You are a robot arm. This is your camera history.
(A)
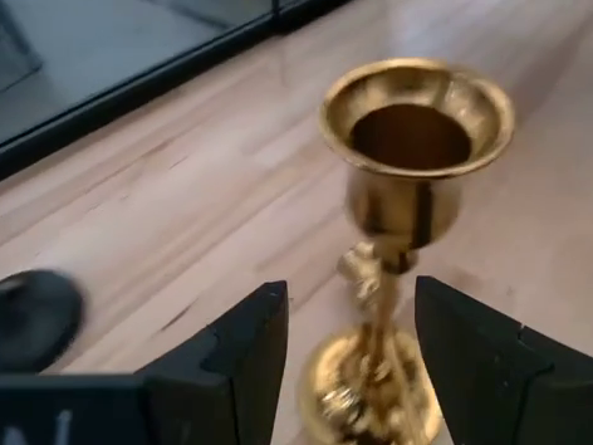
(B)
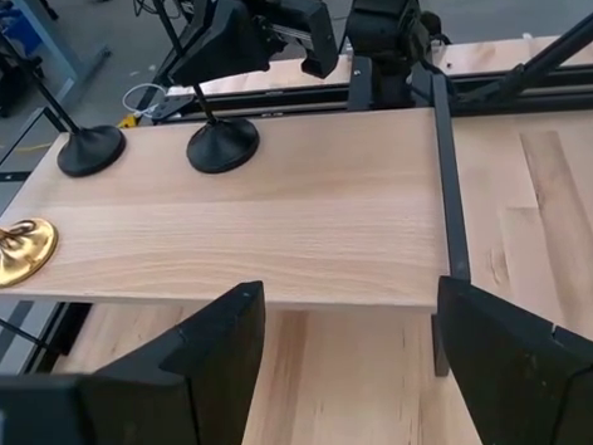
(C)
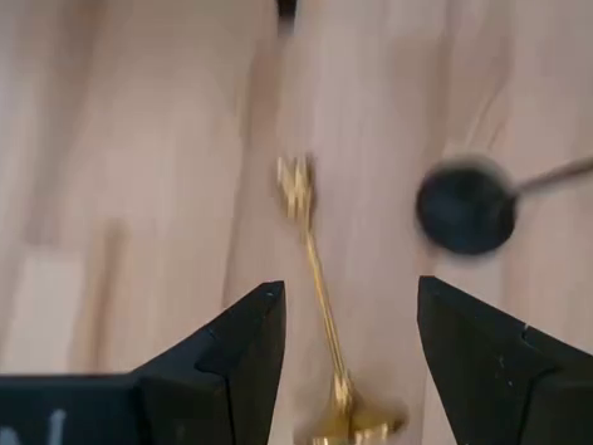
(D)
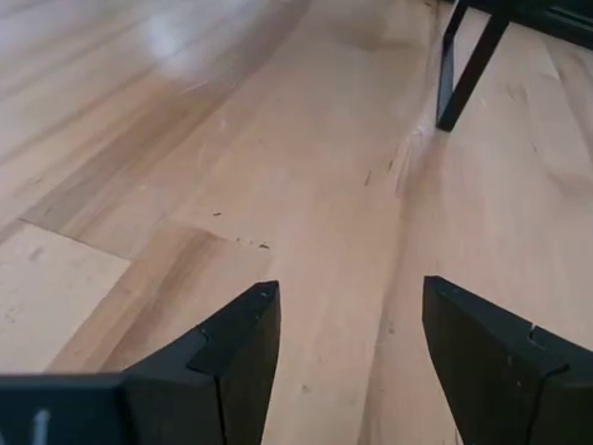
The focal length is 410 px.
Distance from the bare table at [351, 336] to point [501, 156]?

Just about 0.185 m.

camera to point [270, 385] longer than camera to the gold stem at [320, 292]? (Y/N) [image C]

N

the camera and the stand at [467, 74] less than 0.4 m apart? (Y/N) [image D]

Y

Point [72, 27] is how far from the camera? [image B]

Roughly 3.223 m.

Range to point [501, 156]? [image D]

Its depth is about 0.264 m.

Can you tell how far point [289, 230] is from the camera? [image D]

It's 0.178 m away.

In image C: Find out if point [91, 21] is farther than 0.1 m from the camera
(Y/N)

Y

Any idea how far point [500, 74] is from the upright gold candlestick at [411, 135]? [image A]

About 0.346 m, straight-line.

